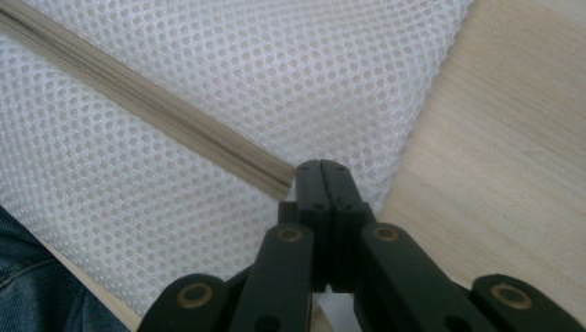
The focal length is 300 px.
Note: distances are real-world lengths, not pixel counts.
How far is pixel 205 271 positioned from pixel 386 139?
78mm

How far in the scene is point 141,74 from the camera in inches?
4.93

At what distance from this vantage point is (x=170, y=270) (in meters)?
0.107

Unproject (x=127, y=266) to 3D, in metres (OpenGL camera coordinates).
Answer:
(-0.064, -0.039, -0.116)

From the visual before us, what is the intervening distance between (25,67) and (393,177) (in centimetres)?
16.1

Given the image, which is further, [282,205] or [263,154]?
[263,154]

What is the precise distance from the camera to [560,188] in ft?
0.333

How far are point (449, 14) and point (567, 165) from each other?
0.218 feet

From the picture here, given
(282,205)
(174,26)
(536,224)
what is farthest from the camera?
(174,26)

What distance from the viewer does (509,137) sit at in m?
0.105

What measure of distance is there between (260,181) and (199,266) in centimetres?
3.6

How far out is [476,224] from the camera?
0.343 feet

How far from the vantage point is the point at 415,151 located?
11.0 centimetres

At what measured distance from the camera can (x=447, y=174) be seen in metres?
0.108

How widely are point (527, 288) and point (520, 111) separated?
0.077m

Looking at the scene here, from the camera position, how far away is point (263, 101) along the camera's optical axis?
0.115 meters

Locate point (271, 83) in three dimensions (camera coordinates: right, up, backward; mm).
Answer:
(-8, 31, -115)

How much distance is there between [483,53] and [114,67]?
0.147m

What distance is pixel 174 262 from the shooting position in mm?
110

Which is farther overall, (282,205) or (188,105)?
(188,105)

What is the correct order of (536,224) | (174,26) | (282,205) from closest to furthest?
(282,205), (536,224), (174,26)

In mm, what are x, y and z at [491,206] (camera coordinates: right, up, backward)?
(69, -14, -104)
